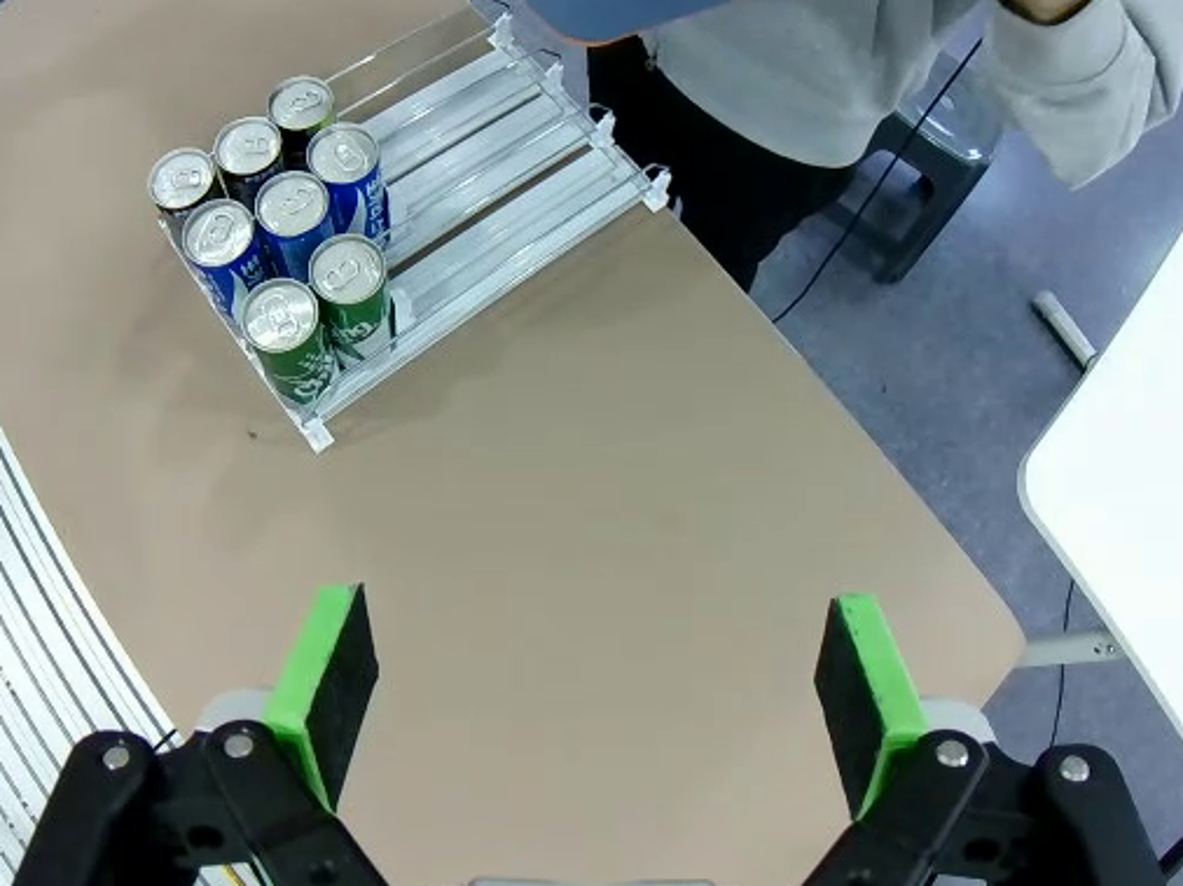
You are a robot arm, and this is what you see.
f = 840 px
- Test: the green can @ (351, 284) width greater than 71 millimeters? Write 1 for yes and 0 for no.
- 0
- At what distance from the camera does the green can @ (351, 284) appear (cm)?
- Estimated at 53.5 centimeters.
